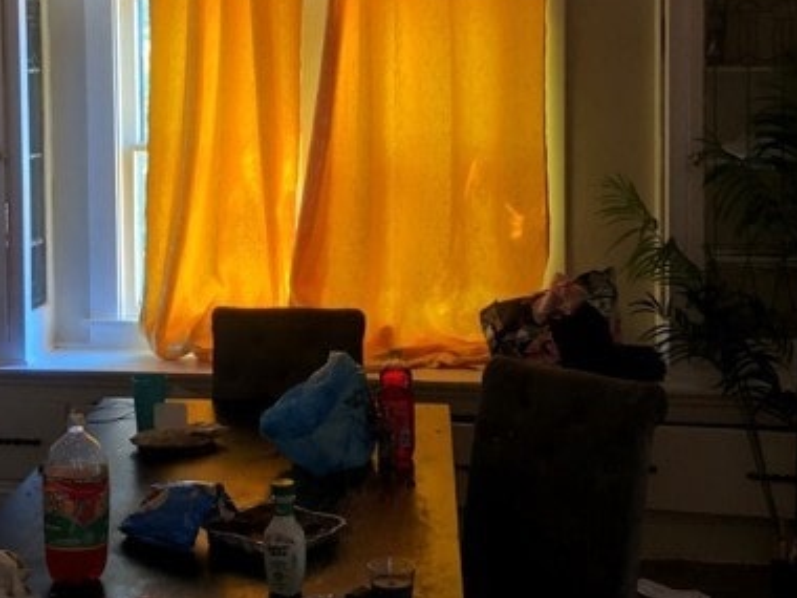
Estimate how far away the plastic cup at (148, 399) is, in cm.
318.4
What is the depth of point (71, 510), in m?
2.123
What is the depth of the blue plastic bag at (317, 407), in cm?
279.1
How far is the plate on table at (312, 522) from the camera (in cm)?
235.2
